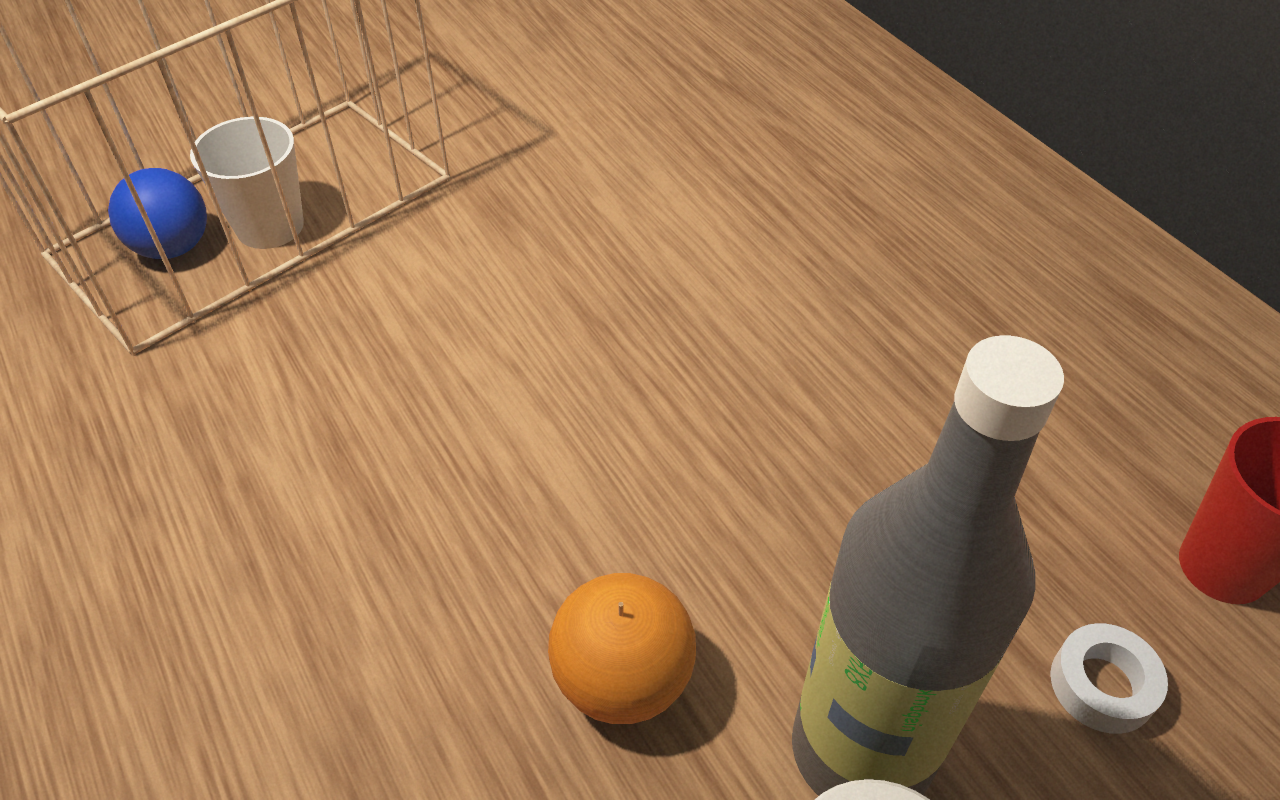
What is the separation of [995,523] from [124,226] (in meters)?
0.65

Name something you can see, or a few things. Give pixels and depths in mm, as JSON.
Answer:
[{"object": "ball", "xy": [164, 210], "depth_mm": 765}]

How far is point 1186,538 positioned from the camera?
0.63m

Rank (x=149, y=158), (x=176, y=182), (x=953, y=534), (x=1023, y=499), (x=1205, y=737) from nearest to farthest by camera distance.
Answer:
1. (x=953, y=534)
2. (x=1205, y=737)
3. (x=1023, y=499)
4. (x=176, y=182)
5. (x=149, y=158)

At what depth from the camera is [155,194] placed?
76.3 centimetres

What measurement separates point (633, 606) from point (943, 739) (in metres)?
0.16

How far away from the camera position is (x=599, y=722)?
0.58 meters

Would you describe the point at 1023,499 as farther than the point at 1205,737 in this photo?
Yes

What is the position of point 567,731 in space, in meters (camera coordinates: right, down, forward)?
(-0.039, 0.178, 0.573)

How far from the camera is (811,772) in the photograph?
542 mm

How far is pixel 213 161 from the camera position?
2.615 ft

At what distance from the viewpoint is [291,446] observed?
2.285 ft

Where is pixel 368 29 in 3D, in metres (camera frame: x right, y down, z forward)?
(-0.258, -0.352, 1.015)

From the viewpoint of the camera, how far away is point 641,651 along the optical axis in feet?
1.74

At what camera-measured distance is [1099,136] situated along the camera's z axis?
41.95 inches

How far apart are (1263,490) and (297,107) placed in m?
0.77

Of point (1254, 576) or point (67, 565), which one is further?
point (67, 565)

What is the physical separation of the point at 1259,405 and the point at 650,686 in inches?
18.53
